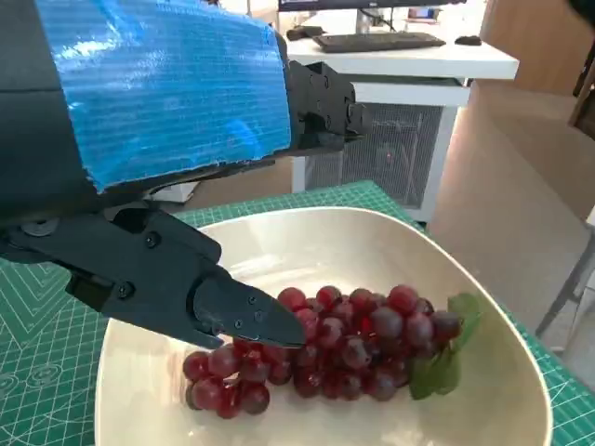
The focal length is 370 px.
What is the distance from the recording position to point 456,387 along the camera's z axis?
8.90 inches

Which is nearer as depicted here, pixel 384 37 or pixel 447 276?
pixel 447 276

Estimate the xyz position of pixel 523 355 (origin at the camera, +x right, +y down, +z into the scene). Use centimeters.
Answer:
(12.8, 7.3, 20.3)

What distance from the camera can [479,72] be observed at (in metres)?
1.090

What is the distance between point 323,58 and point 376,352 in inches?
41.99

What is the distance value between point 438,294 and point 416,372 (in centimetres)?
6.7

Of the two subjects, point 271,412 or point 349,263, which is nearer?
point 271,412

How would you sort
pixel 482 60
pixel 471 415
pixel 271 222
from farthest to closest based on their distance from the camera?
pixel 482 60
pixel 271 222
pixel 471 415

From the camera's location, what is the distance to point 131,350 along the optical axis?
0.213 meters

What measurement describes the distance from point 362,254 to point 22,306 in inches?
11.28

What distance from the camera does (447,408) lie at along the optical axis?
0.220 metres

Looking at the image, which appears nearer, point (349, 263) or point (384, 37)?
point (349, 263)

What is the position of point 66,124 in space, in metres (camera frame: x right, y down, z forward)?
(-0.033, -0.014, 0.051)

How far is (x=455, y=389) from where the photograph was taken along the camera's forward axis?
0.741ft

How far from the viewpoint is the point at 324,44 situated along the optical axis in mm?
1150

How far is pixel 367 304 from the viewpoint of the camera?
22.6 cm

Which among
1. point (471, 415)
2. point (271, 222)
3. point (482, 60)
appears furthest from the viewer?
point (482, 60)

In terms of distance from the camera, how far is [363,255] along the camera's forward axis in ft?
1.020

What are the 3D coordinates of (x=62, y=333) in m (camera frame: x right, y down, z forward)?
(-0.178, 0.082, 0.276)

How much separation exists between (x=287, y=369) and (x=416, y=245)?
5.33 inches

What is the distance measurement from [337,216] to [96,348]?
0.210 meters

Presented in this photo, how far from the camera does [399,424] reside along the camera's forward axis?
21.5 cm

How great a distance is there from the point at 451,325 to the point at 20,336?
307mm
